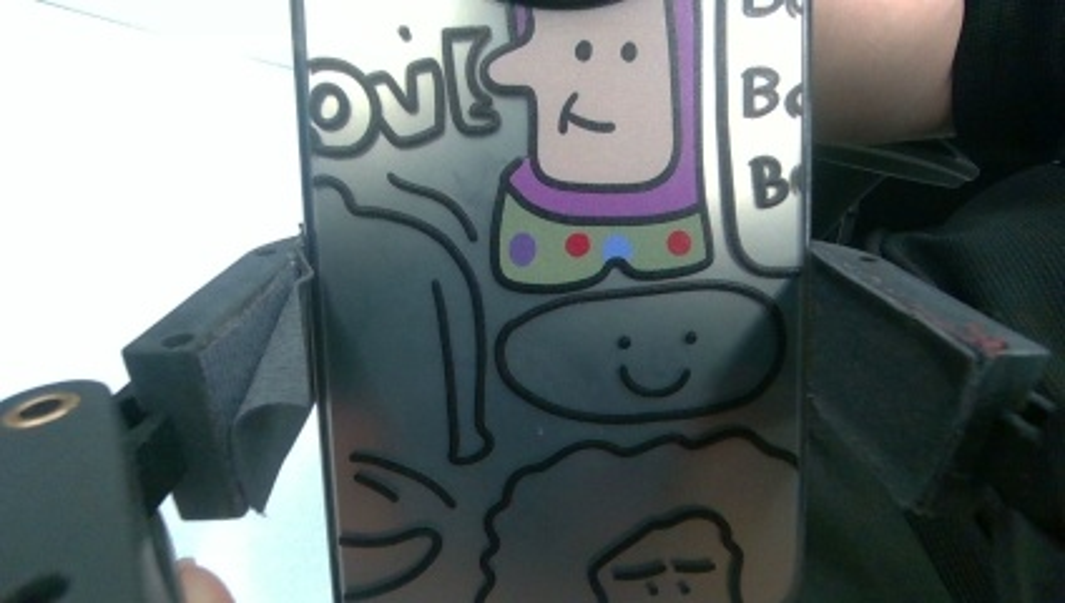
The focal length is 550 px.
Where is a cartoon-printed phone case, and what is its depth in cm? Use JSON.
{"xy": [556, 212], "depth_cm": 7.8}
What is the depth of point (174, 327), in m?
0.066
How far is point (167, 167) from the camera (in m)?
0.221
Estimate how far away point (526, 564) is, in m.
0.082
